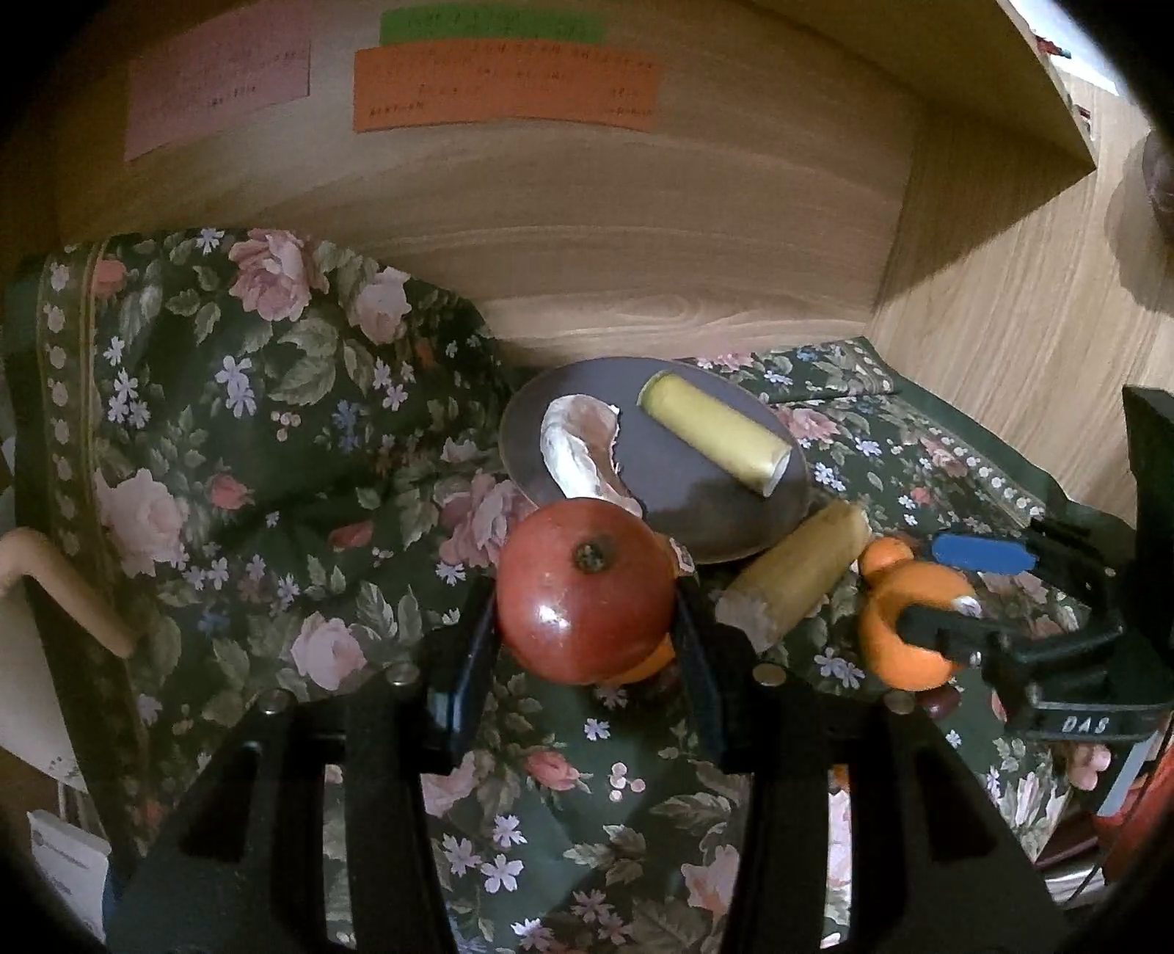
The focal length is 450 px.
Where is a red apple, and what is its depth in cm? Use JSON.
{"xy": [585, 574], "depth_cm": 9.7}
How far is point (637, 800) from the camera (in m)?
0.14
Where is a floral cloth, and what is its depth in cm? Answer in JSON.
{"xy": [258, 432], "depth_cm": 17.0}
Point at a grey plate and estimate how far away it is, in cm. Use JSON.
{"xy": [690, 498], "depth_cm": 25.6}
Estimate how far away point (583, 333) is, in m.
0.35
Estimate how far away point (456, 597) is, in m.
0.20
